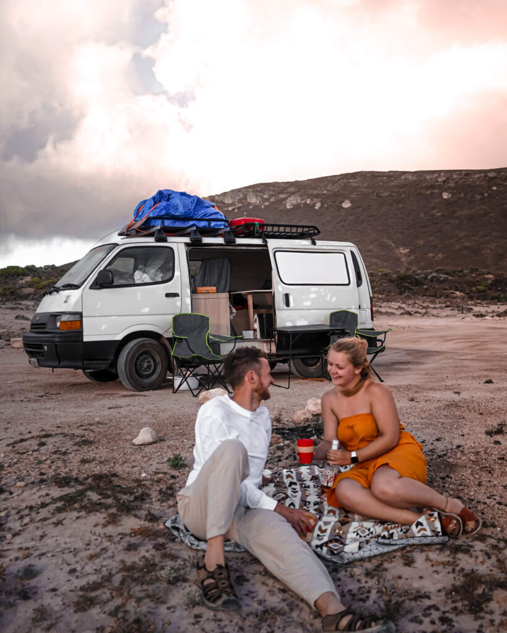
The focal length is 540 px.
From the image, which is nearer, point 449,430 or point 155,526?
point 155,526

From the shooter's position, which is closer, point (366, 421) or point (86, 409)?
point (366, 421)

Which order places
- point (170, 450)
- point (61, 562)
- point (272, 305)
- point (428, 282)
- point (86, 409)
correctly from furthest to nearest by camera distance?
point (428, 282) → point (272, 305) → point (86, 409) → point (170, 450) → point (61, 562)

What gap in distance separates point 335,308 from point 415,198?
5542cm

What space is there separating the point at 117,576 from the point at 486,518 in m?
1.95

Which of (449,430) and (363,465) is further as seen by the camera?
(449,430)

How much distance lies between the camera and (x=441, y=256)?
47.2 metres

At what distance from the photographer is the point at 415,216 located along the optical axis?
56.3 metres

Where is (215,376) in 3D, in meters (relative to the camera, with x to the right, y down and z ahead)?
(-0.57, 0.90, 8.05)

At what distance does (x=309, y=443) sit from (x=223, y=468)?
0.99m

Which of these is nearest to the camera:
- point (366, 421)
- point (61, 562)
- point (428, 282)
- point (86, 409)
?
point (61, 562)

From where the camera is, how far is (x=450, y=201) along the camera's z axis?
57.6 metres

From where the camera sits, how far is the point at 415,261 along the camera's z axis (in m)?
47.2

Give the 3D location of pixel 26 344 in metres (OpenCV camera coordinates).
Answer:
(-3.02, 0.37, 7.15)

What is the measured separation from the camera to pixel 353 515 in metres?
2.92

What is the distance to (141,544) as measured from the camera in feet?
8.75

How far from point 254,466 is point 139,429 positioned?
243cm

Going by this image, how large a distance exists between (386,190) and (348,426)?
2496 inches

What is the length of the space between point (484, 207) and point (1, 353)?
175 feet

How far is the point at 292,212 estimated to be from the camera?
6328cm

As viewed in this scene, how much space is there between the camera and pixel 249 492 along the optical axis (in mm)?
2580

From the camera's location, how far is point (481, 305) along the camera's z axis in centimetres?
2270

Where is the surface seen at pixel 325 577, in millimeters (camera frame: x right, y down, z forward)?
(290, 1046, 2156)
